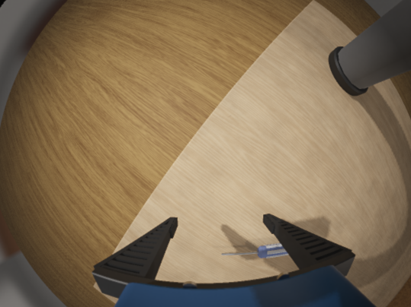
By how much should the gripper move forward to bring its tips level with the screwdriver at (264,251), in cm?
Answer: 4.8
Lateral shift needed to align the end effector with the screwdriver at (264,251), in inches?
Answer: right: 2.5
